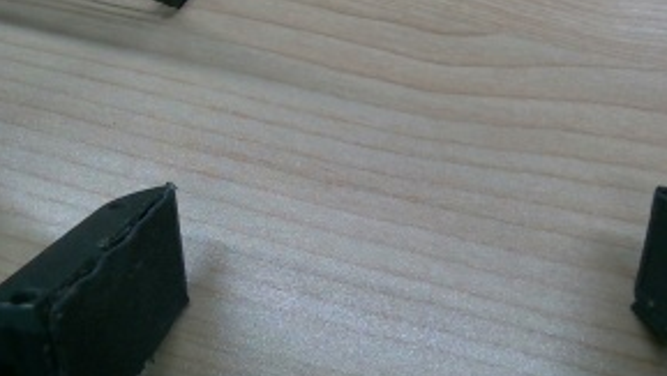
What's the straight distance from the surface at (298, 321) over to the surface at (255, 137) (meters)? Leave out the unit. 0.043
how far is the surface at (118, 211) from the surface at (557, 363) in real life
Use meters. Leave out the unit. 0.079
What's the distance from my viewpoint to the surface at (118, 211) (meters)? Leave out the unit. 0.076
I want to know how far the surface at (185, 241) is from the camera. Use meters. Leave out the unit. 0.105
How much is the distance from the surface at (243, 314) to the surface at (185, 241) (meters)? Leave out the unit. 0.020
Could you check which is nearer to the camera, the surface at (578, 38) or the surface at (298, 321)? surface at (298, 321)
